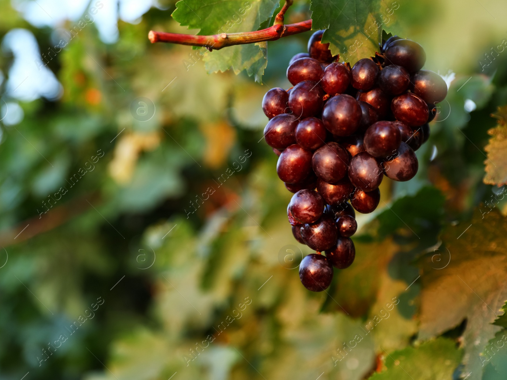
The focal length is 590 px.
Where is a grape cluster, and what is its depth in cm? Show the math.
Pixel: (347, 141)
Opposite edges: (301, 279), (391, 37)
Apparent size = √((391 - 301)² + (279 - 37)²) = 258 px
Real size ≈ 13.6 cm
Distance = focal length × real size / apparent size = 590 × 13.6 / 258 = 31.1 cm
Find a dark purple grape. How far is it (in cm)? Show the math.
Pixel: (342, 115)
Opposite edges: (339, 135), (344, 94)
Apparent size = √((344 - 339)² + (135 - 94)²) = 41 px
Real size ≈ 2.1 cm
Distance = focal length × real size / apparent size = 590 × 2.1 / 41 = 30.2 cm
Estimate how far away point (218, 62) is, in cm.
34.4
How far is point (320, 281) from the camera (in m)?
0.30
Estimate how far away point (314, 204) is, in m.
0.30
